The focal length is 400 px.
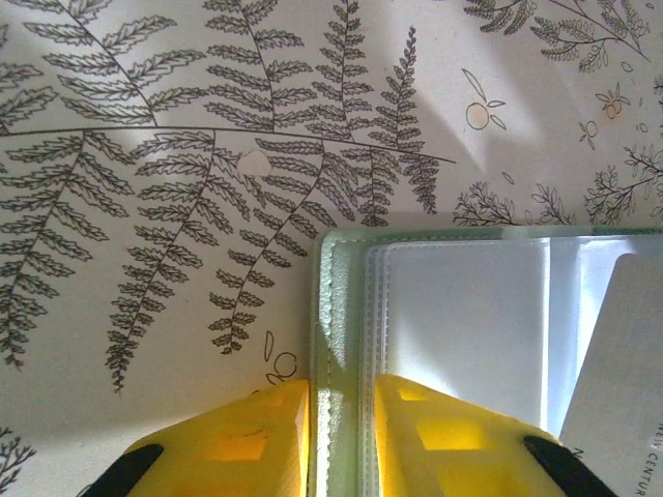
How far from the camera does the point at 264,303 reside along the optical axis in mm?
93

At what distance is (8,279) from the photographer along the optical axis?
73 millimetres

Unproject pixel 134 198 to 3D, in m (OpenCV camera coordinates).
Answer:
(-0.040, -0.010, 0.081)

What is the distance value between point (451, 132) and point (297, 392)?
3.16 inches

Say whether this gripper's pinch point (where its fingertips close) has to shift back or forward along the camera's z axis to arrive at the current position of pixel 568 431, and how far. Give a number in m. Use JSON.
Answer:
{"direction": "forward", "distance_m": 0.019}

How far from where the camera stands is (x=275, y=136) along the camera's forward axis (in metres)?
0.092

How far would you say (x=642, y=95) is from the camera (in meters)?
0.150

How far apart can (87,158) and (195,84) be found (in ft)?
0.086

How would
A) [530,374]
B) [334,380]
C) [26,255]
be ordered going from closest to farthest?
[26,255]
[334,380]
[530,374]

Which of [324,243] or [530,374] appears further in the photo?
[530,374]

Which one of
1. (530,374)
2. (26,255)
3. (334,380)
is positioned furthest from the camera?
(530,374)

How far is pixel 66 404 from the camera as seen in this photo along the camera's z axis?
0.254 feet

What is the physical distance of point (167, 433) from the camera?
68 mm

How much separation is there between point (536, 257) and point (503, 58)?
61 mm

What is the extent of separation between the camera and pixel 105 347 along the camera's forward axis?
0.080 meters

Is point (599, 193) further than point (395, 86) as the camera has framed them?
Yes

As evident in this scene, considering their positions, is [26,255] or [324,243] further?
[324,243]

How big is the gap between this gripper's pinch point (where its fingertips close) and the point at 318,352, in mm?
12

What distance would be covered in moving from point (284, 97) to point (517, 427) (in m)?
0.081

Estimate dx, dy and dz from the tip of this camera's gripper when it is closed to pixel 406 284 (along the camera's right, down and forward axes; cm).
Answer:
(1.6, -2.5, 0.9)

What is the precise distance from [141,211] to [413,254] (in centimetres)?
6.4

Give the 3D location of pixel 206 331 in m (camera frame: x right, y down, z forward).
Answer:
(-0.028, 0.018, 0.088)

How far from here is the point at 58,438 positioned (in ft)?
0.253

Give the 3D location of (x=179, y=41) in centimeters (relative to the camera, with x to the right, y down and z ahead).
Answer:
(-3.2, -4.3, 8.3)

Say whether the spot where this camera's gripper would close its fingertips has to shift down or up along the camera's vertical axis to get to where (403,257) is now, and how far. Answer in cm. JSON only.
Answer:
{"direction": "up", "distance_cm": 3.2}

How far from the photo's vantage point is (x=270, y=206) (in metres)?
0.093
